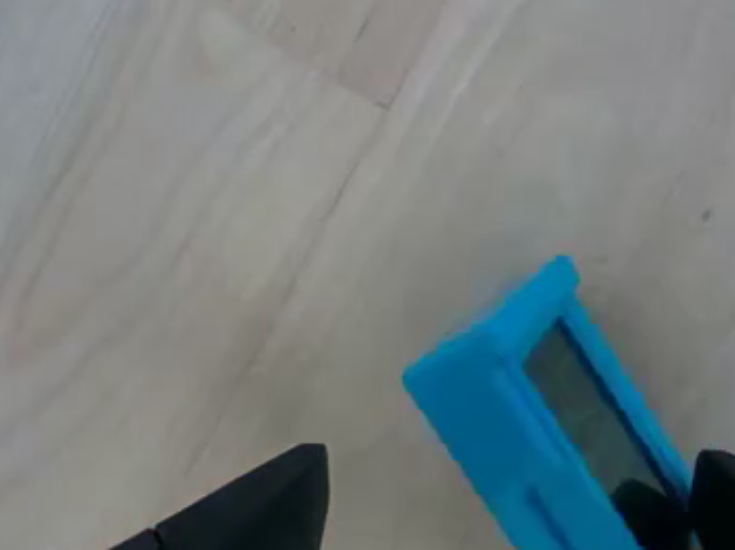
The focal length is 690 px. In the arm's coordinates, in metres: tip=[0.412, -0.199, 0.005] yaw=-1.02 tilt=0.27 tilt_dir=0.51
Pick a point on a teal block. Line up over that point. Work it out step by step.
Teal block: at (576, 499)
Going straight down, the gripper lands at: (506, 476)
Gap right in the image: about 0.007 m
Gap up in the image: about 0.003 m
Image right, in the arm's axes = (cos(yaw), sin(yaw)) = (cos(-1.02), sin(-1.02)) = (0.523, -0.852)
Image up, in the arm's axes = (-sin(yaw), cos(yaw)) = (0.852, 0.523)
Move = gap right * image right + gap up * image up = 0.007 * (0.523, -0.852) + 0.003 * (0.852, 0.523) = (0.006, -0.004) m
New position = tip + move = (0.412, -0.199) + (0.006, -0.004) = (0.418, -0.203) m
Distance to move = sqrt(0.006^2 + (-0.004)^2) = 0.007 m
Lined up before the move (within 0.02 m)? 0.007 < 0.02, so yes
